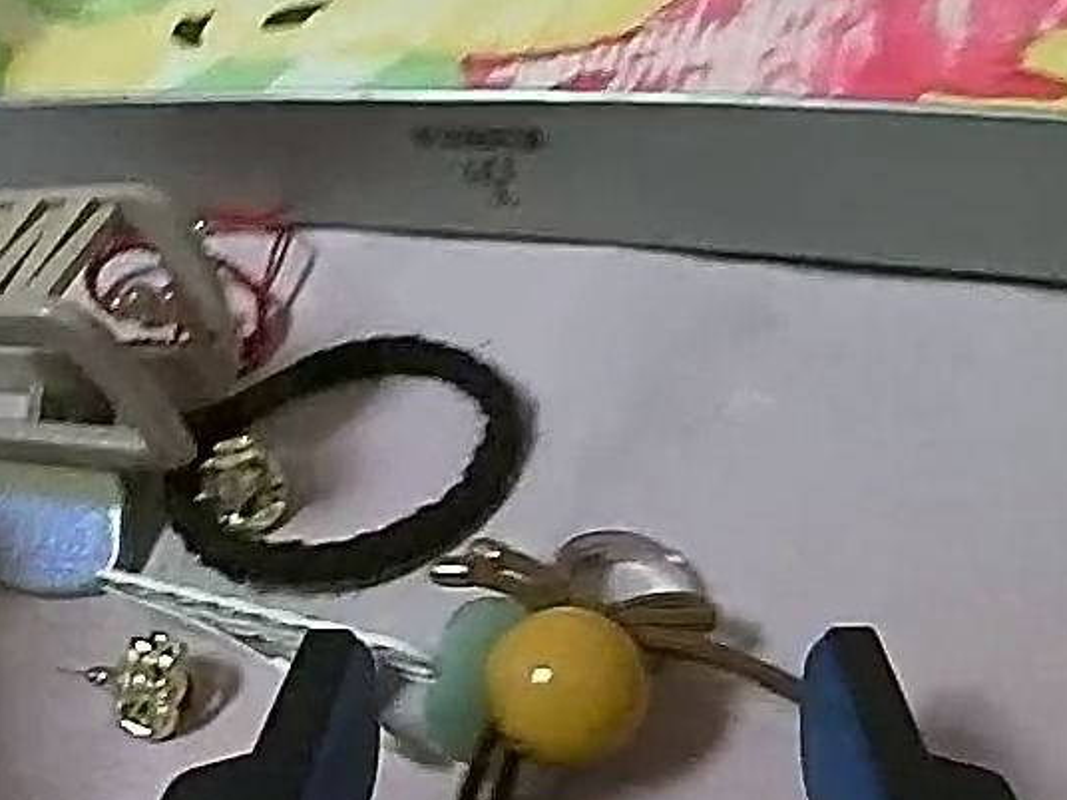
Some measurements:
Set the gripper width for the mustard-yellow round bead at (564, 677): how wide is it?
1.8 cm.
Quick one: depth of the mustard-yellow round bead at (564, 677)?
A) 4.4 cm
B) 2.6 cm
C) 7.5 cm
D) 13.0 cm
D
